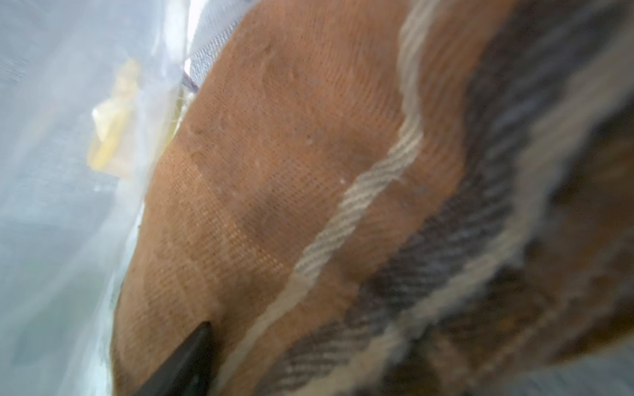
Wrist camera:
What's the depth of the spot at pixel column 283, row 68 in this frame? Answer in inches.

About 3.4 in

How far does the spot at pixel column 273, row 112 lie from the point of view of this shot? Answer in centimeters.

About 8.6 cm

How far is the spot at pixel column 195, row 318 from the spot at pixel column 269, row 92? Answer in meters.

About 0.083 m

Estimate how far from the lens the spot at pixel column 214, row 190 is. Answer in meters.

About 0.090 m

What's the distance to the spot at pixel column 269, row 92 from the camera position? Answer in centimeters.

About 8.8 cm

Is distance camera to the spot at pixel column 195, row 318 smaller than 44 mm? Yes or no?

No

